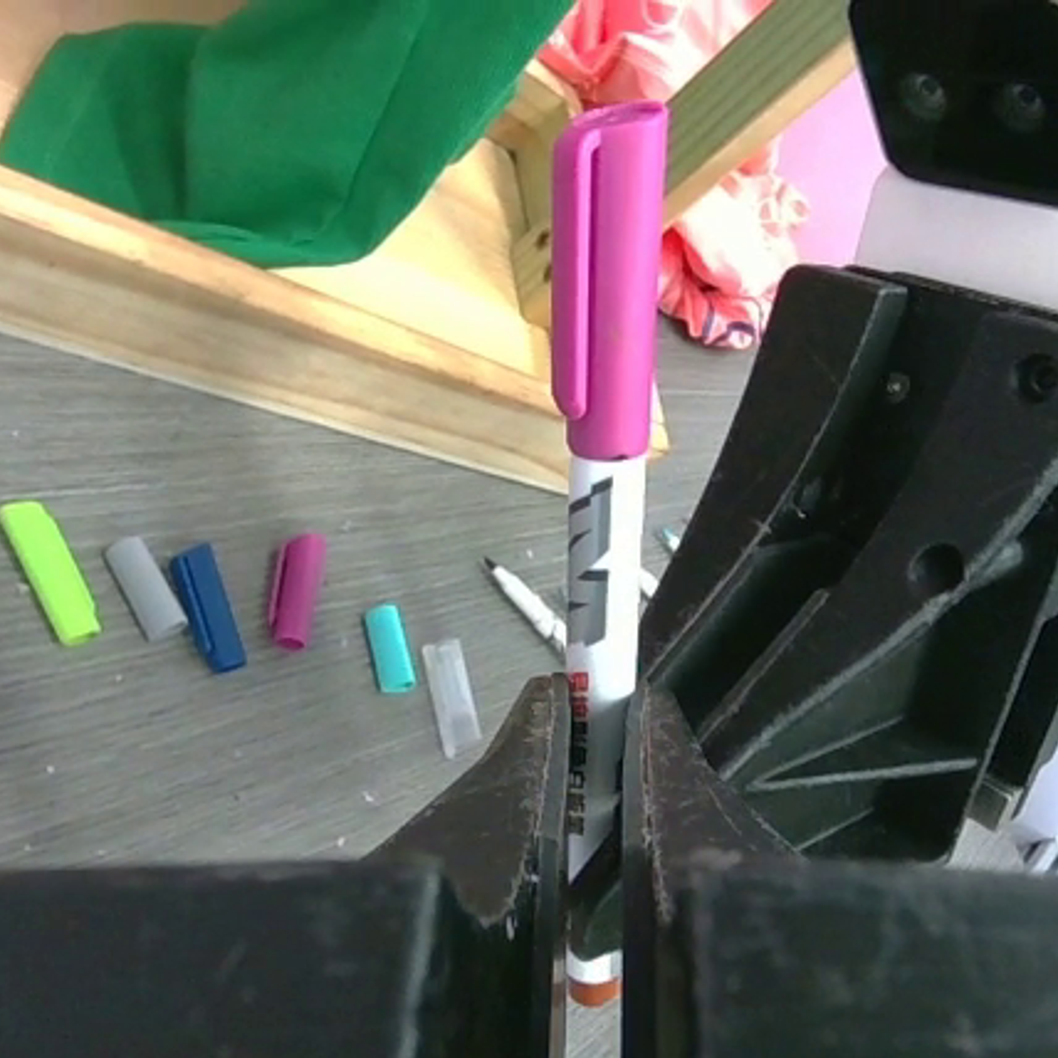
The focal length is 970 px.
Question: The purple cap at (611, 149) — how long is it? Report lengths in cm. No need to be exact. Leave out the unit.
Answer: 4

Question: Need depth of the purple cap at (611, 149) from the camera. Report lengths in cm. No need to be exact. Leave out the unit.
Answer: 11

